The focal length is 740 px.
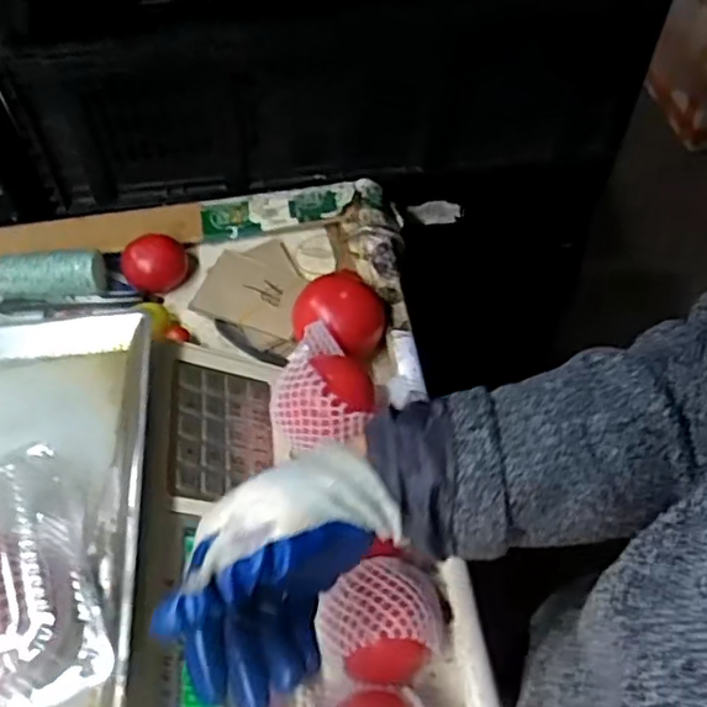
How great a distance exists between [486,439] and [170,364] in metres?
0.279

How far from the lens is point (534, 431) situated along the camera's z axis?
0.390m

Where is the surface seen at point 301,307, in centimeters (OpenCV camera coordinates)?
(-4.7, -4.0, 66.2)

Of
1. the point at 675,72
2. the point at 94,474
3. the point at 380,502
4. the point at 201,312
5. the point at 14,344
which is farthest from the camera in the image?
the point at 675,72

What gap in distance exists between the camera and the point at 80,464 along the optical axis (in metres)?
0.498

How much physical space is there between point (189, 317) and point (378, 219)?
0.677 ft

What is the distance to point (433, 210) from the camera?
0.842 meters

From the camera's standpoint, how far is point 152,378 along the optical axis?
55.2 centimetres

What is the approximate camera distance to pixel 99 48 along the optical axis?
636 millimetres

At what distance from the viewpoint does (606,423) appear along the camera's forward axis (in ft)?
1.285

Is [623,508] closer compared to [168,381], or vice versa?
[623,508]

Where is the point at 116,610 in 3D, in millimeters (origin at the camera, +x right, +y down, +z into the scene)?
(-146, 158, 446)

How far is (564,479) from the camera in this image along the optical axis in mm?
387

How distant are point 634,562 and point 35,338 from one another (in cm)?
44.6

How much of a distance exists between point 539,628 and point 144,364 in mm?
380

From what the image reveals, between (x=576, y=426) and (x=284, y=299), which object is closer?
(x=576, y=426)

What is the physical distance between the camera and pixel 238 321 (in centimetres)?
68.9

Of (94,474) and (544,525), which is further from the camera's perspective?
(94,474)

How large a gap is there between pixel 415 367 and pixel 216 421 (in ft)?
0.580

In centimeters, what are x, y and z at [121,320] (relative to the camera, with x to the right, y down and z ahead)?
(-17.6, -2.5, 55.3)

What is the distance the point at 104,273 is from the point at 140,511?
0.980 feet

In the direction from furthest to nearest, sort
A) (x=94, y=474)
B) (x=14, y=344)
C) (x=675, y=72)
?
(x=675, y=72) > (x=14, y=344) > (x=94, y=474)

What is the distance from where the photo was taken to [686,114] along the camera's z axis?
6.529ft
